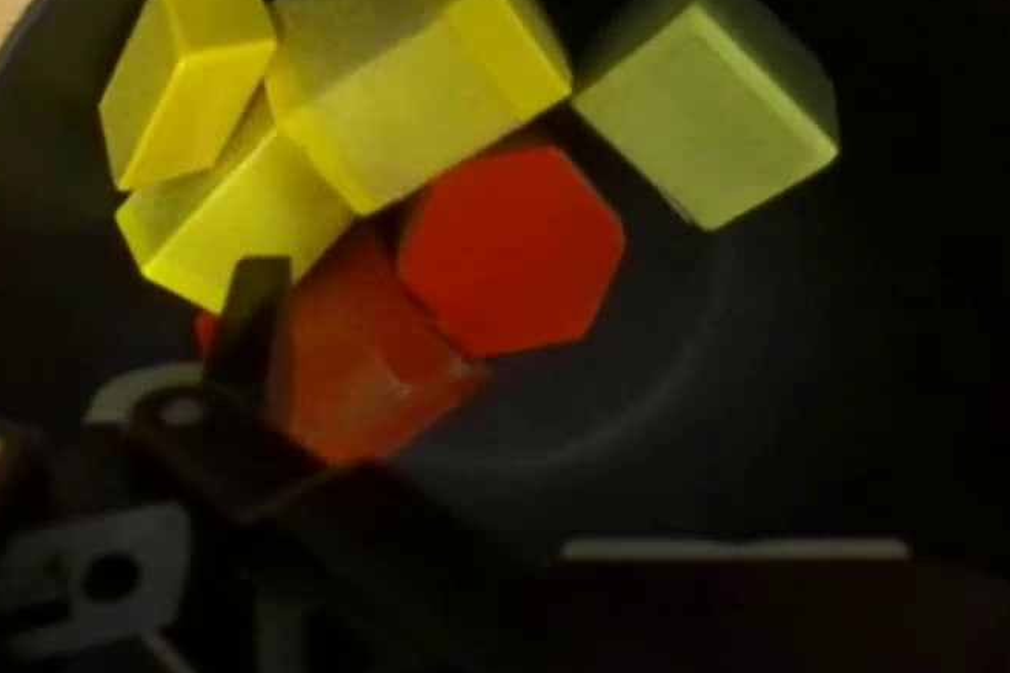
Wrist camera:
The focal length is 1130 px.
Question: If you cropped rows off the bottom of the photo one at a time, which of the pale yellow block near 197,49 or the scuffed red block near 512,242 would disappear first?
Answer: the scuffed red block

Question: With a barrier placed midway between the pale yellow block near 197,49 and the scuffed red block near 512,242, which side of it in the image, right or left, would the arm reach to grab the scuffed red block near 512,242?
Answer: right

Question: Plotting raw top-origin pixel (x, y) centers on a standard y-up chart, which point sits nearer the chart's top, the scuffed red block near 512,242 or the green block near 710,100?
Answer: the scuffed red block

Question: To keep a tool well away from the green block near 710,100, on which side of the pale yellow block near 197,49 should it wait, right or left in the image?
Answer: left

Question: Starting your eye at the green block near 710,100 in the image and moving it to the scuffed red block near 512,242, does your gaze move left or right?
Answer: left

